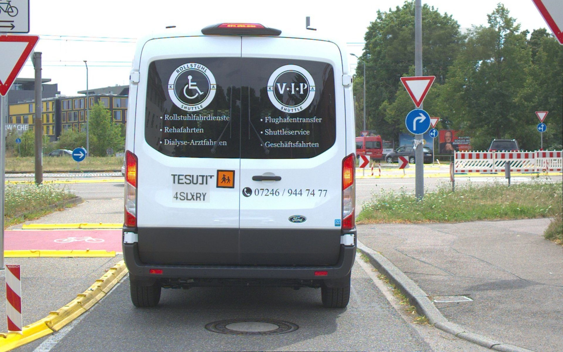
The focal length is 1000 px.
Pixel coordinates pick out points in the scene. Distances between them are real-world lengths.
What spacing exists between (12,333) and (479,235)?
1044 centimetres

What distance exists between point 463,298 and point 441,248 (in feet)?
15.5

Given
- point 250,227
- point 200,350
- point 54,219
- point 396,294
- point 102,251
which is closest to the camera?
point 200,350

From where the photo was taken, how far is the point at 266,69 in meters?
8.03

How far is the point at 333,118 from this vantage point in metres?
8.46

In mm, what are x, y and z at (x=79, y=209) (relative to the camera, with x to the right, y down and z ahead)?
(-4529, 832, 22699)

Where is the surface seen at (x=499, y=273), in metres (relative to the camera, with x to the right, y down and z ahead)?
(2.41, 1.10, 10.99)

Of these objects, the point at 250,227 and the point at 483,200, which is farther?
the point at 483,200

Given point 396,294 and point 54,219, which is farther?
point 54,219

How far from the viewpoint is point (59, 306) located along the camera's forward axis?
9.40 meters

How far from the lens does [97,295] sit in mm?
9619

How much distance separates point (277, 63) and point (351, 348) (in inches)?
90.6

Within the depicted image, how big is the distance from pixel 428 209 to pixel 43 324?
14.1m

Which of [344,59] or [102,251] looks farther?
[102,251]

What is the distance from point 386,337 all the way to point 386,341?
0.66ft

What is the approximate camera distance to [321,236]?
798cm

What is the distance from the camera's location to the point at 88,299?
9.30m

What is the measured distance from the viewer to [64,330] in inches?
320

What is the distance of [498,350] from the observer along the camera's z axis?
294 inches

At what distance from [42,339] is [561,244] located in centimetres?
870

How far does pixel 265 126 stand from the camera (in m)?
7.96

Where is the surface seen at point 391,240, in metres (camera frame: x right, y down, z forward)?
(1.79, 1.08, 16.09)

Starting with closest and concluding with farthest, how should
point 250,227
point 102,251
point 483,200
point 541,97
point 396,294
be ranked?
point 250,227 < point 396,294 < point 102,251 < point 483,200 < point 541,97
